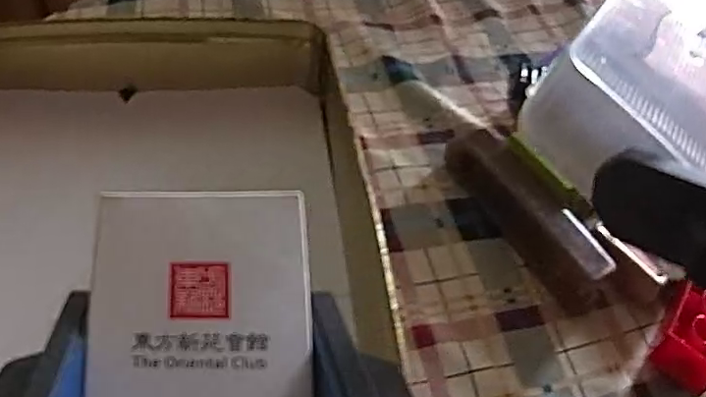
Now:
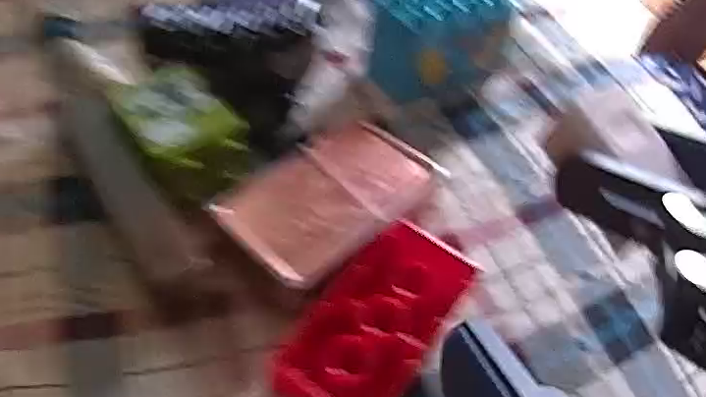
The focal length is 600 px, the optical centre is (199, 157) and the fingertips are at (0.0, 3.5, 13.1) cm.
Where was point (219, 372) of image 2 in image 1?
[613, 347]
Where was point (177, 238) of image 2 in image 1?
[593, 245]
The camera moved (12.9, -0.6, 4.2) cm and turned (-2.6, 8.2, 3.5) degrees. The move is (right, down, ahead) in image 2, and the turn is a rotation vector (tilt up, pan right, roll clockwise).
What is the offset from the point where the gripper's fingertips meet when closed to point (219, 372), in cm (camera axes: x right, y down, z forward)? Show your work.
Match in image 1: (613, 347)
Lens distortion: too large to triangulate
Depth ≈ 16.4 cm
Right of the camera ≈ 0.6 cm
Down from the camera ≈ 6.2 cm
From the fingertips = (right, down, depth) − fingertips = (0.6, 6.2, 16.4) − (0.0, 3.5, 13.1) = (0.6, 2.7, 3.3) cm
Between the fingers? no
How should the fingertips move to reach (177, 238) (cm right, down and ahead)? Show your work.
Match in image 1: (593, 245)
Lens distortion: too large to triangulate
Depth ≈ 16.9 cm
Right of the camera = (x − centre x) × depth ÷ focal length = (177 − 199) × 16.9 ÷ 600 = -0.6 cm
Down from the camera = (y − centre y) × depth ÷ focal length = (238 − 157) × 16.9 ÷ 600 = 2.3 cm
From the fingertips = (right, down, depth) − fingertips = (-0.6, 2.3, 16.9) − (0.0, 3.5, 13.1) = (-0.6, -1.2, 3.8) cm
Between the fingers? no
